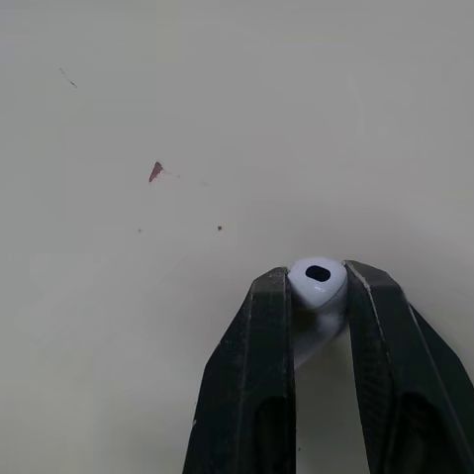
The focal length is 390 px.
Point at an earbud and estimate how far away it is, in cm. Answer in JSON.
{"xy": [317, 279], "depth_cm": 9.2}
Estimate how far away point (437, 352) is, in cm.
6.5
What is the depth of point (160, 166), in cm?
13.9
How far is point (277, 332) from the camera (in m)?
0.068
